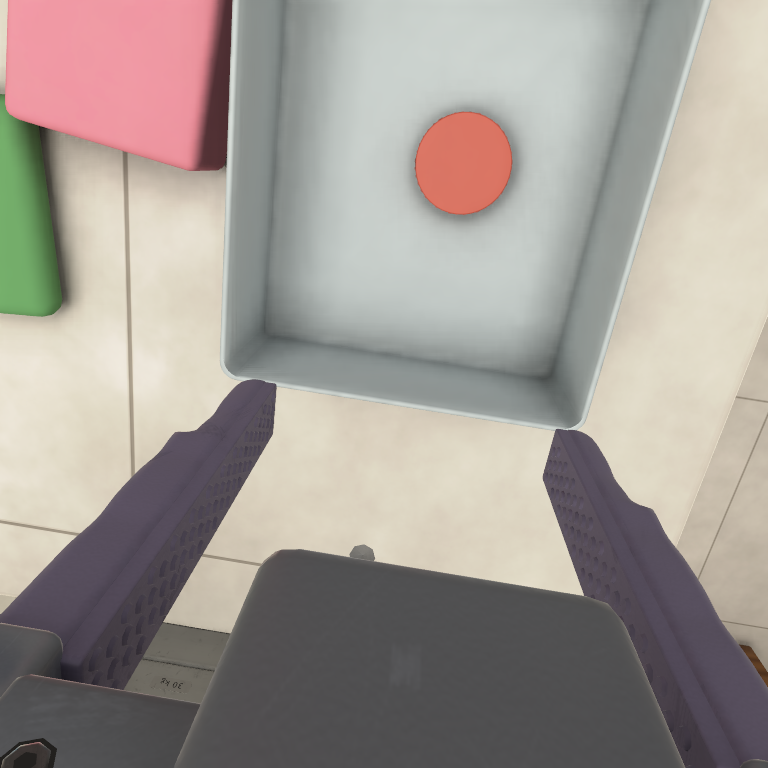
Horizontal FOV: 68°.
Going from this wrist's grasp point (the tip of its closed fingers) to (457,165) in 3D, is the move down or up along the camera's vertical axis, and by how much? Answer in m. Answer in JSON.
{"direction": "up", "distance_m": 0.163}

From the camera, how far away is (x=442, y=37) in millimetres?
379

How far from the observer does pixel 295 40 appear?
0.386 m

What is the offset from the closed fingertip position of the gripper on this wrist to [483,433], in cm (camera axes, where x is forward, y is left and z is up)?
(31.6, -7.6, -2.8)

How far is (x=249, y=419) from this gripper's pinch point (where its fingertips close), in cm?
4.9

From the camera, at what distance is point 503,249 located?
42.5cm

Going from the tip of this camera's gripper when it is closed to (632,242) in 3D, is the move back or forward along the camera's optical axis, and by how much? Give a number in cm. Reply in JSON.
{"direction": "forward", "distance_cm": 15.8}

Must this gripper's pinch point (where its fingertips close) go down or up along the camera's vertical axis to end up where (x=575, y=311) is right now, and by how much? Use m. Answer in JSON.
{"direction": "up", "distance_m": 0.066}

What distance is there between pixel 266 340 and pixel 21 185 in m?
0.204

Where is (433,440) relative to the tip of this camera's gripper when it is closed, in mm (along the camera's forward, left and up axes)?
(322, -34, -35)

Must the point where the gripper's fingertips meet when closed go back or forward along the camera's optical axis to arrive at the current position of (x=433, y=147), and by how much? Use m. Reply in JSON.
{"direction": "forward", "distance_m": 0.219}

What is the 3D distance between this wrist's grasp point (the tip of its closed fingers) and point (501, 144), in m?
0.286

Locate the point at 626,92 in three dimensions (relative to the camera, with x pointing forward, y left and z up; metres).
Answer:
(0.377, -0.160, 0.193)

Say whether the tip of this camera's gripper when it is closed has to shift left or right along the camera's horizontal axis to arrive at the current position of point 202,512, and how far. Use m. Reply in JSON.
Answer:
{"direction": "left", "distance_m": 0.043}

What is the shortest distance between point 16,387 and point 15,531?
15.7cm

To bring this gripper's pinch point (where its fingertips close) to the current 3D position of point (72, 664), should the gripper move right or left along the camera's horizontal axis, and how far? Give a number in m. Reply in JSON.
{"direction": "left", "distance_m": 0.048}

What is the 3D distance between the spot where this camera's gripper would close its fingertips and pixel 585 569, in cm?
6.2

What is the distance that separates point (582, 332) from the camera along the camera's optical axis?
390 millimetres

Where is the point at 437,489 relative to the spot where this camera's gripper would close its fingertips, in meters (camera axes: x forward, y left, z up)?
(0.339, -0.039, -0.080)

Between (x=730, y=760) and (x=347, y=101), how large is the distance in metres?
0.412
